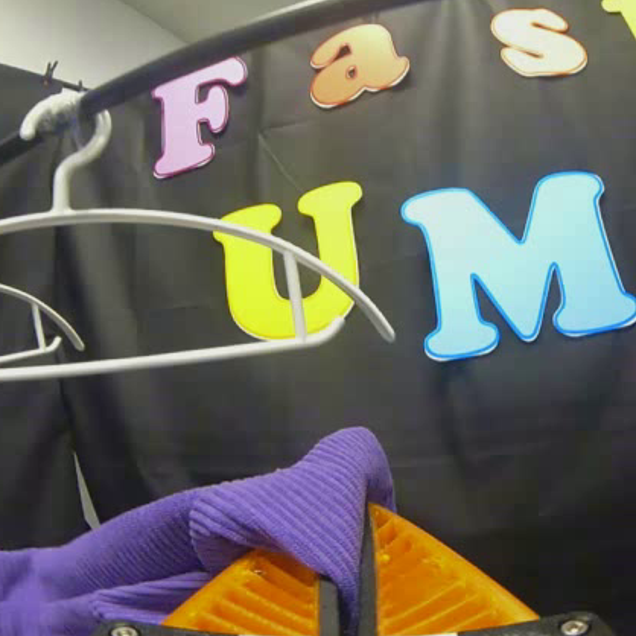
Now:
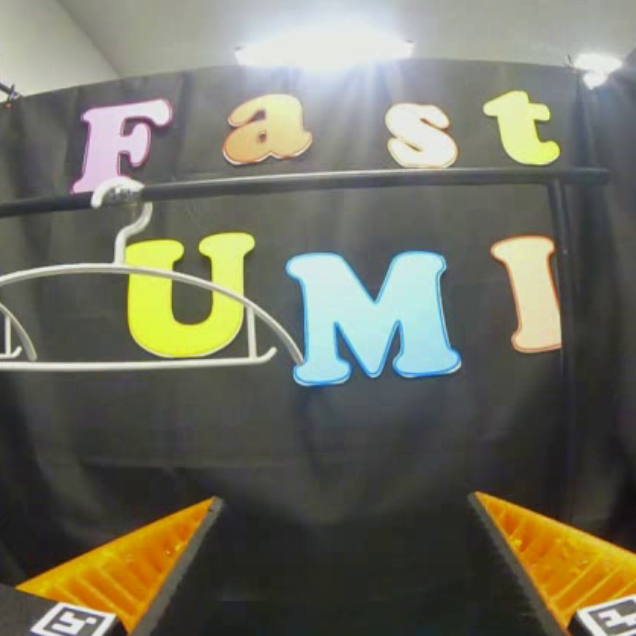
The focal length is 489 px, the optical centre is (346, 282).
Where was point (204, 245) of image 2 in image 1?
[304, 203]
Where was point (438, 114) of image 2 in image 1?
[552, 17]
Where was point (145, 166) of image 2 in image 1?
[227, 130]
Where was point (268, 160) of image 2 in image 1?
[363, 96]
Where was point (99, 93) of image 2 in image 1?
[166, 67]
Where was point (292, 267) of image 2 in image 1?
[410, 211]
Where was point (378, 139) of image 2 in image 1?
[487, 51]
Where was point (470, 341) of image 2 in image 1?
out of view
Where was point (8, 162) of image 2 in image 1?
hidden
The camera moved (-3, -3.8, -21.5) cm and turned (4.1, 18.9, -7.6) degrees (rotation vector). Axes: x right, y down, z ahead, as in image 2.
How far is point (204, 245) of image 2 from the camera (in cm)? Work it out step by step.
In image 1: (304, 203)
Lens distortion: too large to triangulate
Depth ~ 105.4 cm
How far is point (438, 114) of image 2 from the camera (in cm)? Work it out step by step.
In image 1: (552, 17)
Lens distortion: too large to triangulate
Depth ~ 118.0 cm
